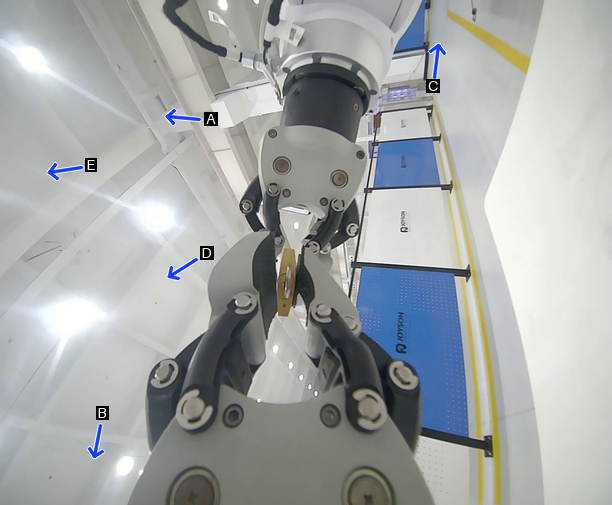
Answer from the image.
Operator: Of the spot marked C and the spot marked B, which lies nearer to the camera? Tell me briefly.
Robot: The nearer one is the spot marked C.
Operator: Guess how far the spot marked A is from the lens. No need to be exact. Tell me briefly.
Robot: 7.2 m.
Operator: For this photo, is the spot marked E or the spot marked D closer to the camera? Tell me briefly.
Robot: It looks like the spot marked E is nearer.
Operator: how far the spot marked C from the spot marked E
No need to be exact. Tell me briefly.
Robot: I get 9.2 m.
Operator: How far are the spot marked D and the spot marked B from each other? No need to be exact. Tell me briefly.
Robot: approx 6.1 m
